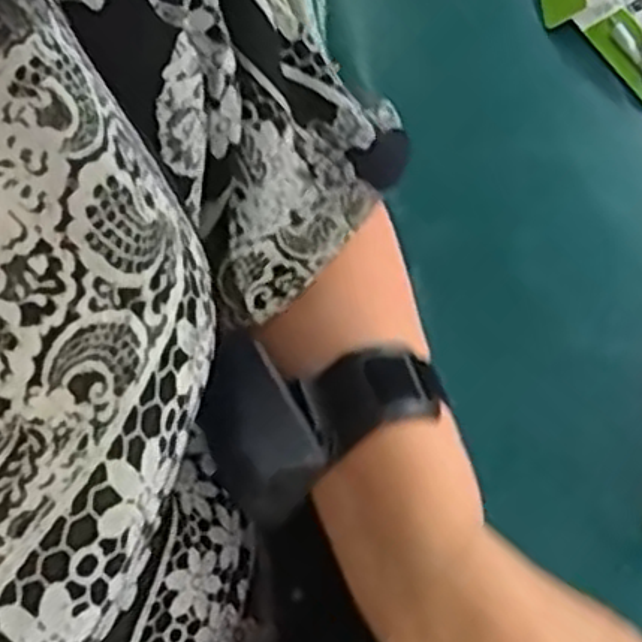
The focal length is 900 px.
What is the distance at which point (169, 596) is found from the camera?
35.3cm

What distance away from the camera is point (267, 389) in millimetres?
351

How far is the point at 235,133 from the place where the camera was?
1.036 ft

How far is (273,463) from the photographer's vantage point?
1.057 ft

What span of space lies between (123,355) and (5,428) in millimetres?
32

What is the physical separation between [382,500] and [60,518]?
0.416 ft

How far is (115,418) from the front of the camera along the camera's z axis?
24.7cm

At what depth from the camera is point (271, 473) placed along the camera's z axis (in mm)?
321

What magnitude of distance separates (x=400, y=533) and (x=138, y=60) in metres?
0.18

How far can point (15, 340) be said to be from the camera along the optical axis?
0.23 meters

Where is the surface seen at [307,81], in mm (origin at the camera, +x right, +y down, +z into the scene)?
(-5, -91, 341)

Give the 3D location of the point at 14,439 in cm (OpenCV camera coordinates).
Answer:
(-7.3, 2.8, 23.6)

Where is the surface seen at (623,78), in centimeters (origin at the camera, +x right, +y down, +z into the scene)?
(19.7, -15.8, 55.9)

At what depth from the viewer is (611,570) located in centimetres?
39.1

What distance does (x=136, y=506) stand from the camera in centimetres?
25.4
